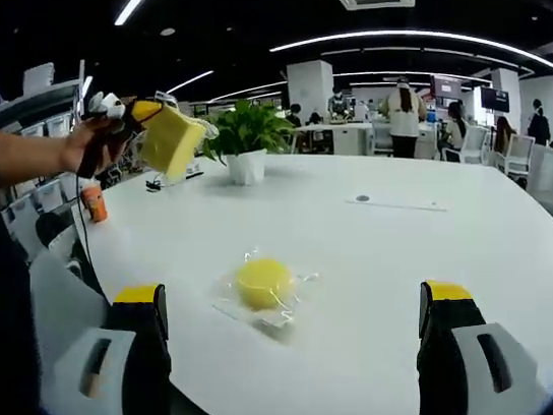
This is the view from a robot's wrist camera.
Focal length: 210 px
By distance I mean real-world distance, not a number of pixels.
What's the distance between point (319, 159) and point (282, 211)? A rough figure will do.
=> Around 60 cm, point to point.
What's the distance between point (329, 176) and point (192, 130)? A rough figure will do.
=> Around 63 cm, point to point.
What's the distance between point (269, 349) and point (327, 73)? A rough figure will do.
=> Around 634 cm, point to point.
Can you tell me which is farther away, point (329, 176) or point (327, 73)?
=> That would be point (327, 73).
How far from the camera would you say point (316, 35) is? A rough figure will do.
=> About 304 cm.
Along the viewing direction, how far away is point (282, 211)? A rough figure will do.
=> Maybe 58 cm.
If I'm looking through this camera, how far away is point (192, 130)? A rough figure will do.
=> It's about 25 cm away.
